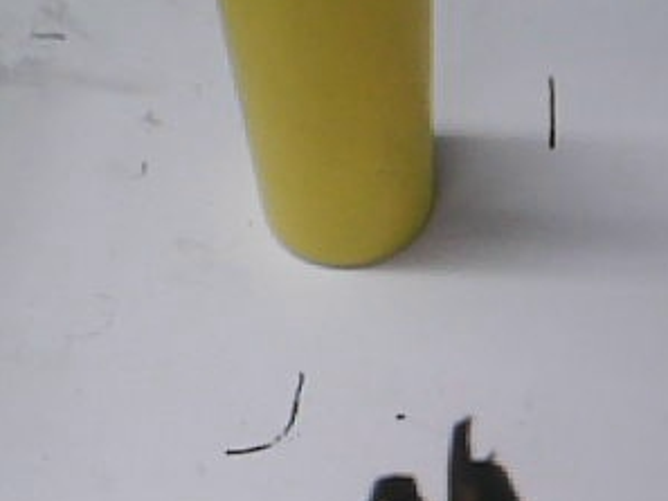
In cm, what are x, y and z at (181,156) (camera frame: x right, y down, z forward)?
(-5.8, -3.6, 43.0)

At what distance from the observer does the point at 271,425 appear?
0.361 meters

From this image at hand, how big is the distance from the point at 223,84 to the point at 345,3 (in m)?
0.168

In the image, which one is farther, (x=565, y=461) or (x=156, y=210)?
(x=156, y=210)

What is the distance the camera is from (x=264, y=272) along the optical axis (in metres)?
0.396

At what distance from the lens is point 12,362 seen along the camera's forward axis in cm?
38.2

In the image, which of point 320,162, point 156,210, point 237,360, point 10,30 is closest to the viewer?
point 320,162

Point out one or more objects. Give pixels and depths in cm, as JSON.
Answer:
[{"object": "seasoning", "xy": [322, 37], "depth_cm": 29.7}]

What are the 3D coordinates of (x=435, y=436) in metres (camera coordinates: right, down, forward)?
(0.032, 0.060, 0.353)

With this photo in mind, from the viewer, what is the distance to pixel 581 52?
1.465 ft

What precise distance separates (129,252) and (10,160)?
6.7 centimetres

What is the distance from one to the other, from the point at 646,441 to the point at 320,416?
10.5 centimetres

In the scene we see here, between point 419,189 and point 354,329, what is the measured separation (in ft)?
0.173

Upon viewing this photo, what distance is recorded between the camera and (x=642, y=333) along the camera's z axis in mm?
369

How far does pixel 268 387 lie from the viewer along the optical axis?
369 millimetres

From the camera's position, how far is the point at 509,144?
421 millimetres

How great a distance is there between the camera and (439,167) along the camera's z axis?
1.374 feet

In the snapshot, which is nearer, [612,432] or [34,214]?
[612,432]
